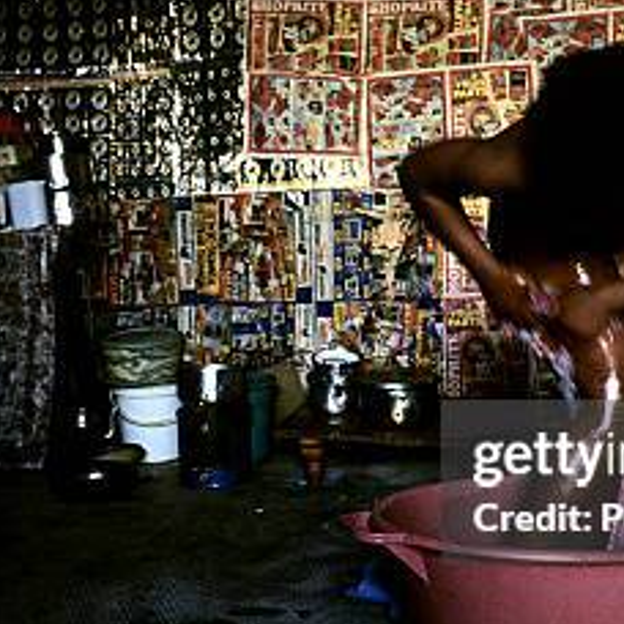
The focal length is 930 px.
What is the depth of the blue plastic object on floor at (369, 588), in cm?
256.9
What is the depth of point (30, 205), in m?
4.609
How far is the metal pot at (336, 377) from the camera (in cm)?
466.0
